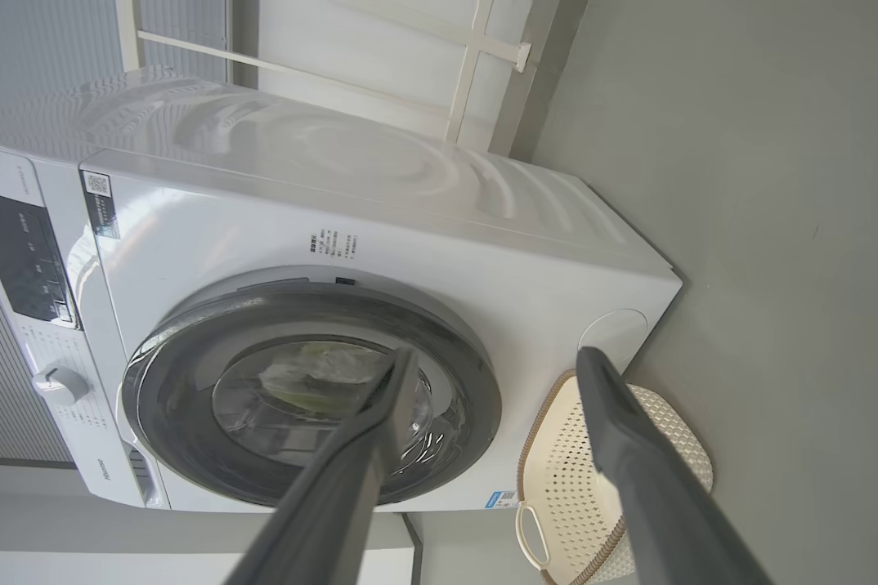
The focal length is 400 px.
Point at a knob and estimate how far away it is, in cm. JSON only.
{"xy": [59, 383], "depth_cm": 43.7}
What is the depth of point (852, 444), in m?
0.33
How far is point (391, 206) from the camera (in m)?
0.43
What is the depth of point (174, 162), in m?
0.37
